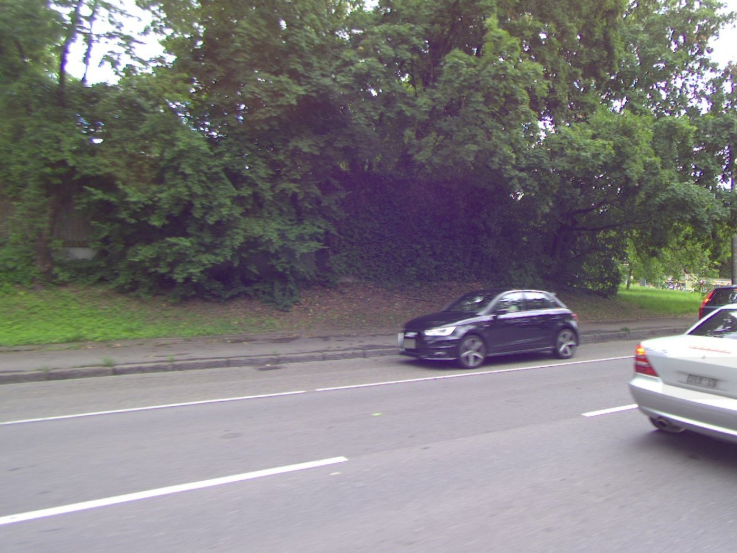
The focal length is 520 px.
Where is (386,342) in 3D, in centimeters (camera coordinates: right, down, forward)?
(42, 143, 1161)

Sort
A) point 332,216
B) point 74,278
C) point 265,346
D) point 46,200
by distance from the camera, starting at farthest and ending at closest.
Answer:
point 332,216, point 74,278, point 46,200, point 265,346

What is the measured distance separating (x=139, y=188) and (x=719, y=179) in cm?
2080

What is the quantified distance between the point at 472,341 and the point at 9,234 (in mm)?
11713

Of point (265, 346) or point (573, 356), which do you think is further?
point (265, 346)

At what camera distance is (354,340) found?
11.8 m

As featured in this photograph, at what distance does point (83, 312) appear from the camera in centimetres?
1225

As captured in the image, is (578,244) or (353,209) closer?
(353,209)

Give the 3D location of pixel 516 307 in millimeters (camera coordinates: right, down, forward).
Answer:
(2900, 591, 9998)

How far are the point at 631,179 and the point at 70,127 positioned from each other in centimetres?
1446

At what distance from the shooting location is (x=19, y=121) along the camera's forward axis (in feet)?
39.3

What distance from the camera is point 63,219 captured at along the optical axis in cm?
1397

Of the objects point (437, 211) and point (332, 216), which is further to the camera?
point (437, 211)

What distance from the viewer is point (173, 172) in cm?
1198

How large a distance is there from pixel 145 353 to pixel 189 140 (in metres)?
4.42

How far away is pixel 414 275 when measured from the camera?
1757cm

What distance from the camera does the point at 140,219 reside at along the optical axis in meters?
13.4

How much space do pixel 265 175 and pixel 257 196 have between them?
52 cm

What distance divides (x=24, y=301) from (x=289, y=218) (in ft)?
20.5

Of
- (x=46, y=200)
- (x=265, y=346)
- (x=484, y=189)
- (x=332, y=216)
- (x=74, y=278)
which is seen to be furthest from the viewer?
(x=484, y=189)

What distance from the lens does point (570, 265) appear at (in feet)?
75.0

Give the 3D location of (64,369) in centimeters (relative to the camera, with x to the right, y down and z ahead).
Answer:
(-483, 142, 863)

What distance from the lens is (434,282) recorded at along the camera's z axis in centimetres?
1767
